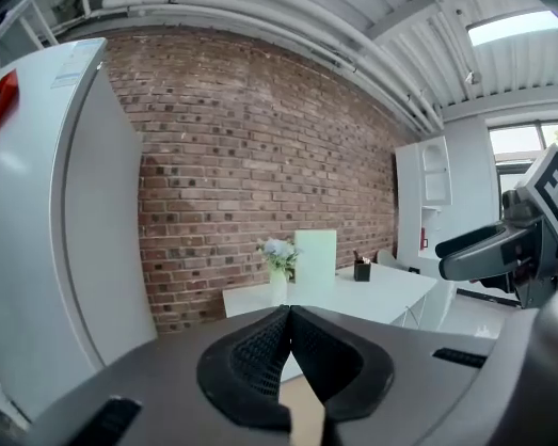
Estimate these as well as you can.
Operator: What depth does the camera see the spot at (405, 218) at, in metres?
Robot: about 1.406 m
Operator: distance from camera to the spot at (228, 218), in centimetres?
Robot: about 82.7 cm
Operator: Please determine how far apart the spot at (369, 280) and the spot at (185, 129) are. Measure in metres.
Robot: about 1.336 m
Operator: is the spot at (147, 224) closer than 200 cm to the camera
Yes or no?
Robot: yes
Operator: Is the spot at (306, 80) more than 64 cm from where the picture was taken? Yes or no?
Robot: yes
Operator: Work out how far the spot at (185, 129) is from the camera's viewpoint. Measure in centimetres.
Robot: about 70.4 cm
